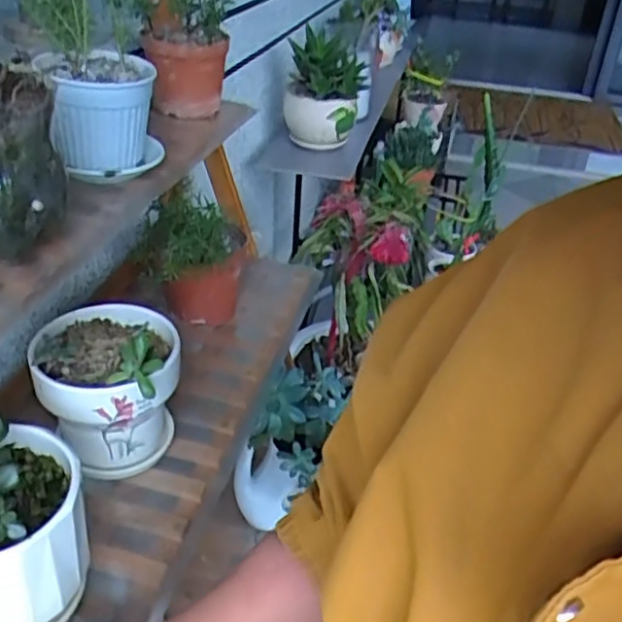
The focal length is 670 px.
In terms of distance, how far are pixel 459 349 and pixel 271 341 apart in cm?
59.0

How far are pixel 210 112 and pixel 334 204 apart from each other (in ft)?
1.176

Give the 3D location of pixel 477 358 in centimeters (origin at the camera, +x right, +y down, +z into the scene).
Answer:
(6.1, 1.7, 24.5)

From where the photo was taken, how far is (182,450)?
65.7 cm

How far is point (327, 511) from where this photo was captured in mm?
396

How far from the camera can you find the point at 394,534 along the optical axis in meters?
0.257

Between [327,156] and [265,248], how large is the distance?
448 mm

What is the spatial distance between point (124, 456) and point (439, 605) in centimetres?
42.4

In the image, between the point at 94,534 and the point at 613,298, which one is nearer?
the point at 613,298

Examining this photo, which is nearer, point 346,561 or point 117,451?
point 346,561

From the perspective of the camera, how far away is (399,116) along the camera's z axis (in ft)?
6.922

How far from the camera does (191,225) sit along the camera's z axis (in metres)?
0.666

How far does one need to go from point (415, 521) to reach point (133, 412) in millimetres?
369

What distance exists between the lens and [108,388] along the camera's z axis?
54.3 cm

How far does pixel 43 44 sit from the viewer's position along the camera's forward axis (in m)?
0.597

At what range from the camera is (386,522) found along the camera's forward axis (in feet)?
0.848

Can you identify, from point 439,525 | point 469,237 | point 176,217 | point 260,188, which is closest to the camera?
point 439,525

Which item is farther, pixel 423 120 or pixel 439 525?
pixel 423 120

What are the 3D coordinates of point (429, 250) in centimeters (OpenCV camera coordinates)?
(31.4, -16.2, 177.3)

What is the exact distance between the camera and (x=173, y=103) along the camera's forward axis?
2.472 ft

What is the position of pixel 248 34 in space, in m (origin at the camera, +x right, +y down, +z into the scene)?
(-0.113, -0.499, 1.204)

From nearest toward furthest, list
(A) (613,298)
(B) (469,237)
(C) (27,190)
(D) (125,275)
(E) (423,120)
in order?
(A) (613,298) < (C) (27,190) < (D) (125,275) < (B) (469,237) < (E) (423,120)

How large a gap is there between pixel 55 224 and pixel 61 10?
219 millimetres
